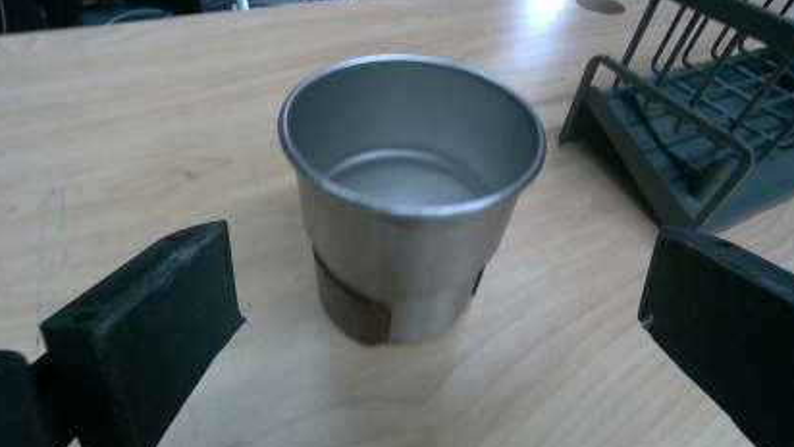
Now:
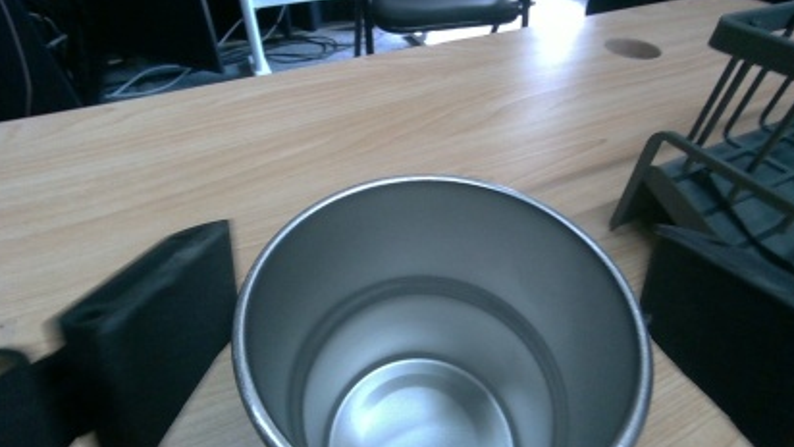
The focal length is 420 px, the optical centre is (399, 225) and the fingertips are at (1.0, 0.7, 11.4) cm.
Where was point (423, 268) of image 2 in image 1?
[404, 133]
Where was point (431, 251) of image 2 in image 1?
[411, 118]
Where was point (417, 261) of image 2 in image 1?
[400, 126]
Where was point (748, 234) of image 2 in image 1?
[659, 141]
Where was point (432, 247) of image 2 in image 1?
[412, 115]
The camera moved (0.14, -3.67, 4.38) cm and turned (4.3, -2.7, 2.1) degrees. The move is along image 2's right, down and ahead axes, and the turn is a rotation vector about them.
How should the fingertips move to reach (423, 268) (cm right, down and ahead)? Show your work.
Match in image 1: (404, 133)
Lens distortion: small
Corrected for the turn = (404, 133) rotated by (-4.3, 2.7, -2.1) degrees = (421, 165)
Disparity in y = 165 − 268 = -103 px
Pixels from centre = 165 − 225 = -60 px
Depth = (focal length × move down − pixels from centre × move ahead) / disparity = (420 × (-3.67) − (-60) × 4.38) / (-103) = (-1541.4 − (-262.8)) / (-103) = -1278.6 / (-103) = 12.4 cm
Right of the camera = (x − centre x) × depth / focal length = (423 − 399) × 12.4 / 420 = 0.7 cm
Down from the camera = (y − centre y) × depth / focal length = (268 − 225) × 12.4 / 420 = 1.3 cm
Offset = (right, down, depth) − fingertips = (0.7, 1.3, 12.4) − (1.0, 0.7, 11.4) = (-0.3, 0.6, 1.0) cm
Between the fingers? maybe
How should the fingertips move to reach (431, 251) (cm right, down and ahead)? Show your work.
Match in image 1: (411, 118)
Lens distortion: small
Corrected for the turn = (411, 118) rotated by (-4.3, 2.7, -2.1) degrees = (427, 150)
Disparity in y = 150 − 251 = -101 px
Pixels from centre = 150 − 225 = -75 px
Depth = (focal length × move down − pixels from centre × move ahead) / disparity = (420 × (-3.67) − (-75) × 4.38) / (-101) = (-1541.4 − (-328.5)) / (-101) = -1212.9 / (-101) = 12.0 cm
Right of the camera = (x − centre x) × depth / focal length = (431 − 399) × 12.0 / 420 = 0.9 cm
Down from the camera = (y − centre y) × depth / focal length = (251 − 225) × 12.0 / 420 = 0.7 cm
Offset = (right, down, depth) − fingertips = (0.9, 0.7, 12.0) − (1.0, 0.7, 11.4) = (-0.1, 0.0, 0.6) cm
Between the fingers? maybe
